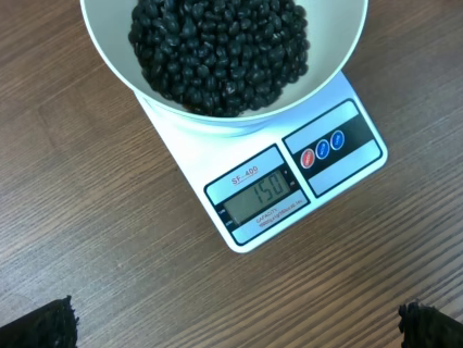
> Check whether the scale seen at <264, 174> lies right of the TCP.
yes
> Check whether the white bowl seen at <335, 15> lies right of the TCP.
yes
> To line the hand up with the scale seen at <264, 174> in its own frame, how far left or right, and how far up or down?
Right 1.4 centimeters, down 3.5 centimeters.
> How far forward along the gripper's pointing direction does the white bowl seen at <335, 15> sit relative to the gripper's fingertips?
Approximately 19.7 centimeters.
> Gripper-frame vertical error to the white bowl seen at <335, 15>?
Up 7.8 centimeters.
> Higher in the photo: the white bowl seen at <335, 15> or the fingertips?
The white bowl seen at <335, 15>.
